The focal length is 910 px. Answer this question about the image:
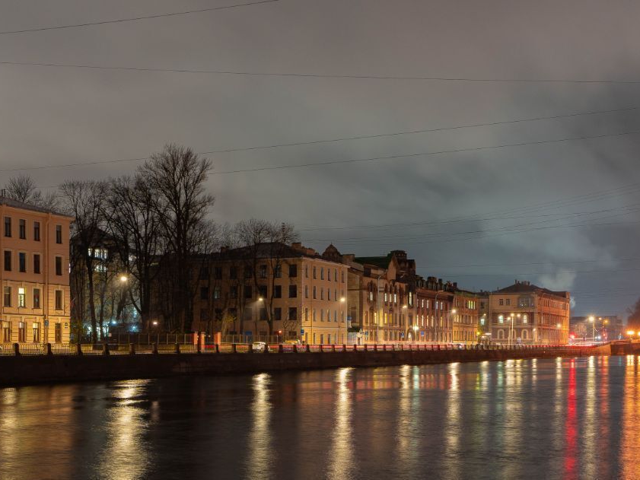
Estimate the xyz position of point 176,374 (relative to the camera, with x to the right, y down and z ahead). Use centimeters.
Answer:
(-1016, 957, 6492)

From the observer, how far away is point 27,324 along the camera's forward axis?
76.6 meters

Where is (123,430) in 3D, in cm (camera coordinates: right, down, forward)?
(-571, 554, 2659)

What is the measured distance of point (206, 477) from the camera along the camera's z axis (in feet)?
57.7

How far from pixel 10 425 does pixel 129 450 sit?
8.00 m

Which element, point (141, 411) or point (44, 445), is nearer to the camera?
point (44, 445)

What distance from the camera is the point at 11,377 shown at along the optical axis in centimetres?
5245

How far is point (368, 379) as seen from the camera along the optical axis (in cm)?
6297

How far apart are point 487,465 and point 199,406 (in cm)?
1894

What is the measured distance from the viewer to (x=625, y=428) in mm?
27683

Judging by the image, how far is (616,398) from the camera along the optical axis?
43.0 metres

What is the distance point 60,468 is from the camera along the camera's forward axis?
18650 millimetres

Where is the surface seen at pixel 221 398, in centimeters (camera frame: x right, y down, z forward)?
(-445, 716, 4115)

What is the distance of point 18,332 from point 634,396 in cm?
5060

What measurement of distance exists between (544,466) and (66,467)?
32.8 feet

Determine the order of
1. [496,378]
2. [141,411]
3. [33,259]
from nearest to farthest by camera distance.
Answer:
[141,411] → [496,378] → [33,259]

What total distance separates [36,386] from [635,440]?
122 feet

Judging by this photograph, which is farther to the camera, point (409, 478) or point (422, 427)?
point (422, 427)

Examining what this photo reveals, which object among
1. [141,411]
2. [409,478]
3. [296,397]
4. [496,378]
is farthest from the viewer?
[496,378]

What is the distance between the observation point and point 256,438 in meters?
24.6

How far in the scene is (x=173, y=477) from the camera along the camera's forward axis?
17528mm

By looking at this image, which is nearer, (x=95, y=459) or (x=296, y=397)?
(x=95, y=459)

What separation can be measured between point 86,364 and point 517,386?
1050 inches
